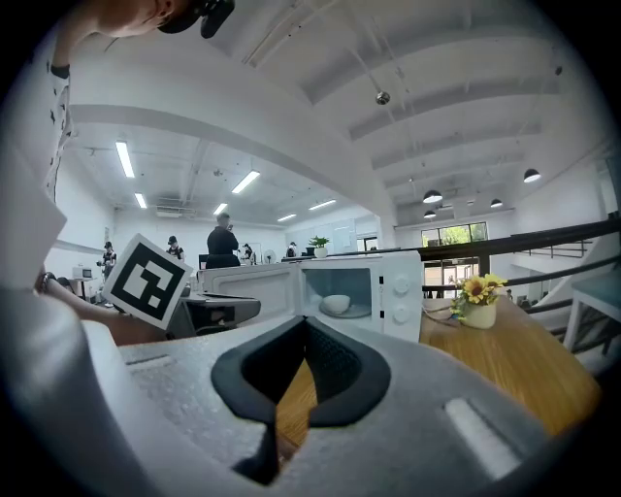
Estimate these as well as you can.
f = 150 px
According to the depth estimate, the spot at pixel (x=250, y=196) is 5.18 m from the camera.
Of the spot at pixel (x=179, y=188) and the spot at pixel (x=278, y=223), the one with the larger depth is the spot at pixel (x=278, y=223).
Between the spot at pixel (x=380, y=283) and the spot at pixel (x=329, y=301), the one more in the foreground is the spot at pixel (x=380, y=283).
